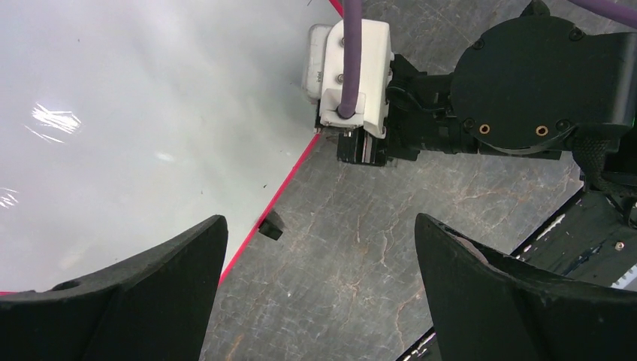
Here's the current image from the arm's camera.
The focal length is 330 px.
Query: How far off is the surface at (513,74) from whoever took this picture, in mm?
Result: ~142 mm
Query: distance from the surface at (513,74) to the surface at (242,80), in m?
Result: ~0.303 m
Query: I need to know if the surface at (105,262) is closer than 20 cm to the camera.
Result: no
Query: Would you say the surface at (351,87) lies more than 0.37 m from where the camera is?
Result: no
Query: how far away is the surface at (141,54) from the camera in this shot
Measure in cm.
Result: ~37.1 cm
